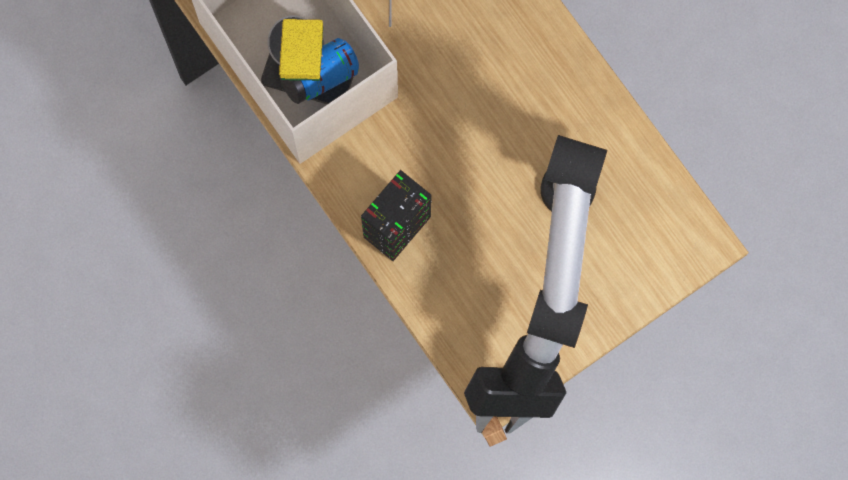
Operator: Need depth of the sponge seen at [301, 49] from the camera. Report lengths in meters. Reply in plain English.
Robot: The sponge seen at [301, 49] is at a depth of 3.45 metres.
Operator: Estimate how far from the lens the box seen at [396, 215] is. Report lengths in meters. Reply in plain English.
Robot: The distance between the lens and the box seen at [396, 215] is 3.40 metres.
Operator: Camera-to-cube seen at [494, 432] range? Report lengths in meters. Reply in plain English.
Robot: Looking through the camera, the cube seen at [494, 432] is about 3.36 metres away.
